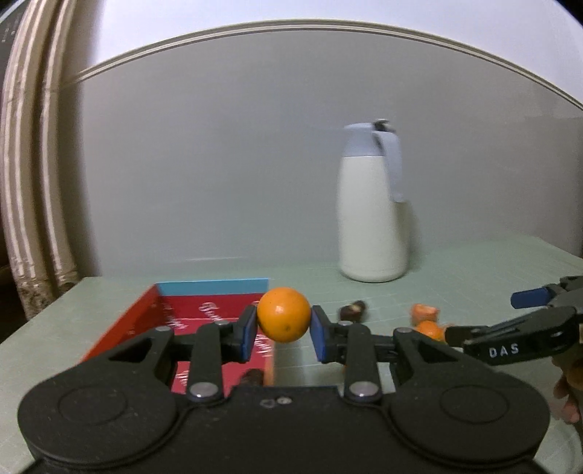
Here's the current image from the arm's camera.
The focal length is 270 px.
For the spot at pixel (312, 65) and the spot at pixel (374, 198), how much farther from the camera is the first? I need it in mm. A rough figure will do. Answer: 87 mm, approximately.
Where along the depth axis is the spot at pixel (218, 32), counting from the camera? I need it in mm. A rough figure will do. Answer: Its depth is about 461 mm.
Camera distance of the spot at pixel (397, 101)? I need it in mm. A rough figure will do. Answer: That's 508 mm.
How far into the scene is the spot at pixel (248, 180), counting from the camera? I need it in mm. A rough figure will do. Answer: About 550 mm.
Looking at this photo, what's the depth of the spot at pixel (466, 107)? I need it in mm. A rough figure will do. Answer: Around 504 mm.
